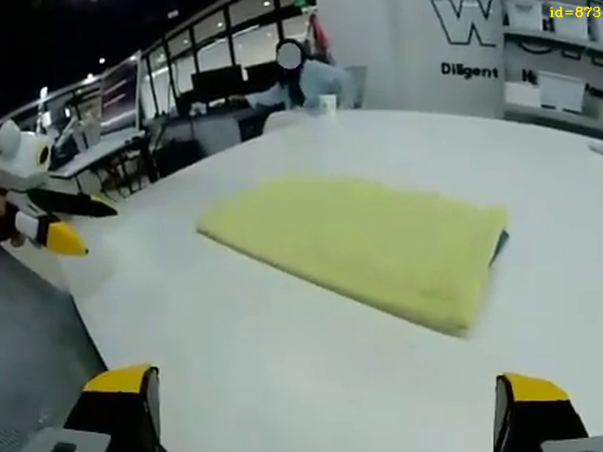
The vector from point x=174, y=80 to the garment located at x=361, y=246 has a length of 6511 millimetres.
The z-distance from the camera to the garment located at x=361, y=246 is 313 millimetres.
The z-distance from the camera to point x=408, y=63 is 2321 millimetres.
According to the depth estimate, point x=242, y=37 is 3913 millimetres from the camera.
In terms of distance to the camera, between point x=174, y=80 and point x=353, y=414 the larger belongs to point x=174, y=80.
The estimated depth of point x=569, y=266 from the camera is 217 millimetres.
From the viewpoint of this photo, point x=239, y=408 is 173 millimetres away.
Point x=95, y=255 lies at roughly 414 millimetres from the camera.
